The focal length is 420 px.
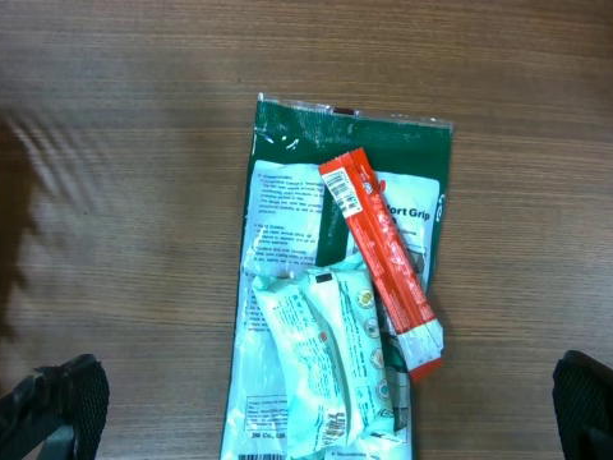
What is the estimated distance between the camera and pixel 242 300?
280mm

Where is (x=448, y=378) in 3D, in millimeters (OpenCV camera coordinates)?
(103, 108, 292)

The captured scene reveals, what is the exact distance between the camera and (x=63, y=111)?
0.305m

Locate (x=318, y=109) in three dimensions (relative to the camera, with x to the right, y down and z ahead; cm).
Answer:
(0.9, -8.5, 29.3)

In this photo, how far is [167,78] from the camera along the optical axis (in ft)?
0.996

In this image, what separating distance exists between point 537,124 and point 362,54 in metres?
0.142

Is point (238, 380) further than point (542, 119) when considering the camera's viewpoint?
No

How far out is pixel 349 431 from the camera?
0.252 m

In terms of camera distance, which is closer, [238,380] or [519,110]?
[238,380]

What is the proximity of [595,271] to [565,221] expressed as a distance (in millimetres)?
44

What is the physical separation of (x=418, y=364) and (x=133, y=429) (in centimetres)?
20.1

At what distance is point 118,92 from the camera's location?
304 millimetres

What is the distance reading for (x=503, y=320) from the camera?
0.962 feet

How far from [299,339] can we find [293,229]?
0.074 metres

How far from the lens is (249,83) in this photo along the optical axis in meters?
0.302

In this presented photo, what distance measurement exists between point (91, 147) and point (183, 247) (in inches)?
3.76

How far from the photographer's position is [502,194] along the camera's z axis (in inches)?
11.68

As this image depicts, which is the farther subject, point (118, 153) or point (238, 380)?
point (118, 153)

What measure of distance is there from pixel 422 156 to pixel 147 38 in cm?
21.3

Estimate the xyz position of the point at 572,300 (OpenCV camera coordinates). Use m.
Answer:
(0.199, 0.053, 0.293)

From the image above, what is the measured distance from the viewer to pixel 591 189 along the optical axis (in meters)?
0.296
